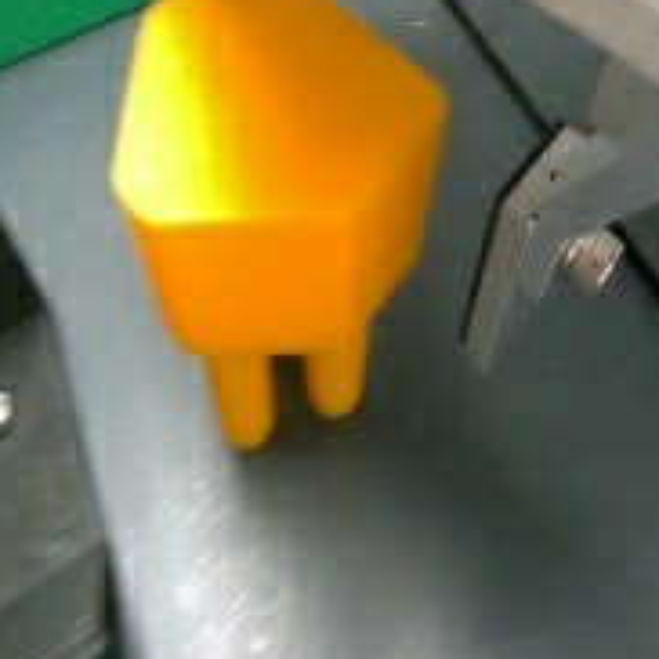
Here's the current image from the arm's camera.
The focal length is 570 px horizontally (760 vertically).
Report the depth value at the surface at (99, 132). about 24.4 cm
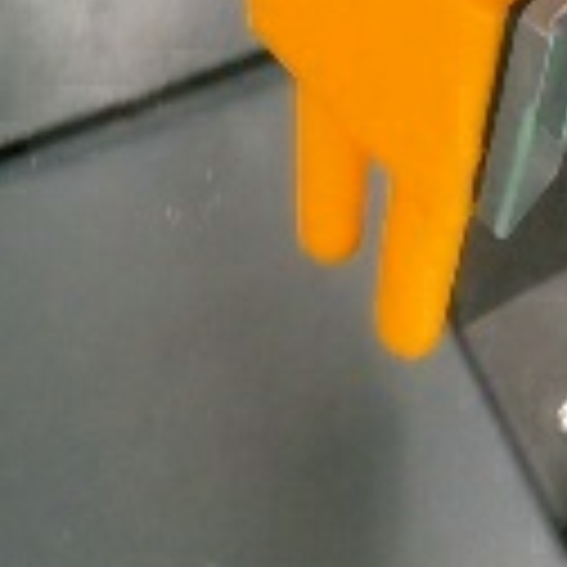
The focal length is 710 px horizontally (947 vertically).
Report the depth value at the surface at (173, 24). about 34.6 cm
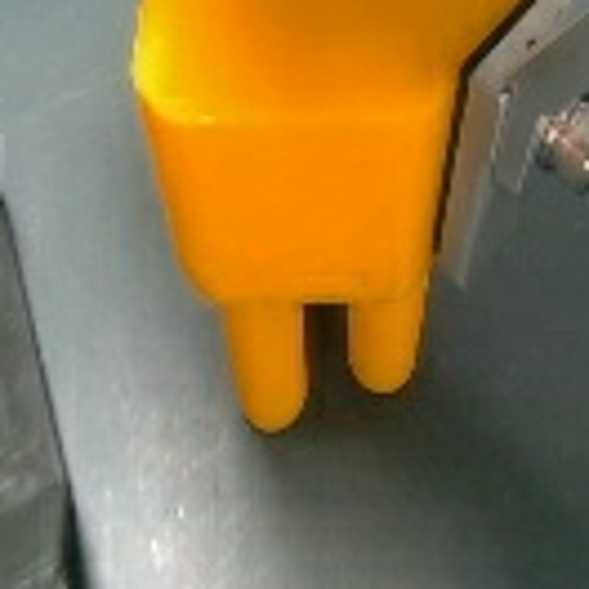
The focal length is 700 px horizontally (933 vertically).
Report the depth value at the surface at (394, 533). about 18.1 cm
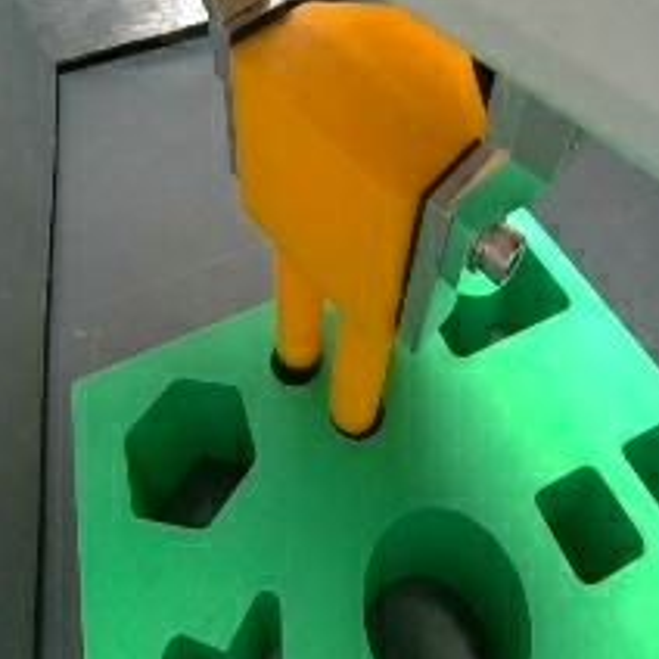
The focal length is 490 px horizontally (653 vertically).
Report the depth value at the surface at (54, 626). about 20.0 cm
